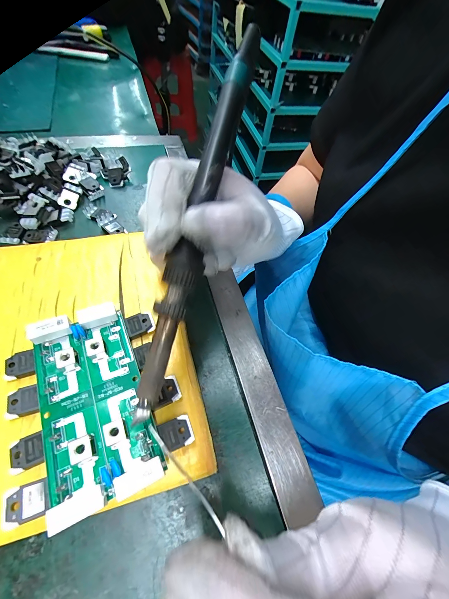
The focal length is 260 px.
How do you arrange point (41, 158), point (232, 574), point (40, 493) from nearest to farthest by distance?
1. point (232, 574)
2. point (40, 493)
3. point (41, 158)

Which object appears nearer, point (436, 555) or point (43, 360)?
point (436, 555)

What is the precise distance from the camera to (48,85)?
0.384 meters

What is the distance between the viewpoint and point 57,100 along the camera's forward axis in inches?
14.65

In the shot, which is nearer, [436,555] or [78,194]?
[436,555]

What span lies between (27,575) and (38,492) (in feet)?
0.128

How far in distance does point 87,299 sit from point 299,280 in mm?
159

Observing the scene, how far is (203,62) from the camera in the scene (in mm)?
2097

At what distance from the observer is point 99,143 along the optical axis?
0.314 meters

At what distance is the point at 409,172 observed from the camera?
0.497ft

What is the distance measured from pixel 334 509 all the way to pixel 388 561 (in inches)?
0.79

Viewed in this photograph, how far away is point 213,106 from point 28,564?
1.548 metres

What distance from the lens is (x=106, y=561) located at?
12.6 cm

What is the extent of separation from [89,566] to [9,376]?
108 millimetres

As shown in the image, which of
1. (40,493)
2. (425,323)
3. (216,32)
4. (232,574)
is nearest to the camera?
(232,574)

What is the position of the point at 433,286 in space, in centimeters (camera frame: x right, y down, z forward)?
(12.1, -0.7, 14.8)

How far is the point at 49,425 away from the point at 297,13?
100.7 cm

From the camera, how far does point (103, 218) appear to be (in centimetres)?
24.7

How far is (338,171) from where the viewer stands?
207 millimetres

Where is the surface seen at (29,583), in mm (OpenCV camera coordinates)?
(-92, 133, 120)

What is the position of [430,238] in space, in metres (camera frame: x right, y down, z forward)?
(0.119, -0.035, 0.148)

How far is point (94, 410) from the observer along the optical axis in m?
0.143

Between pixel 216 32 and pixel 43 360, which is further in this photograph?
pixel 216 32
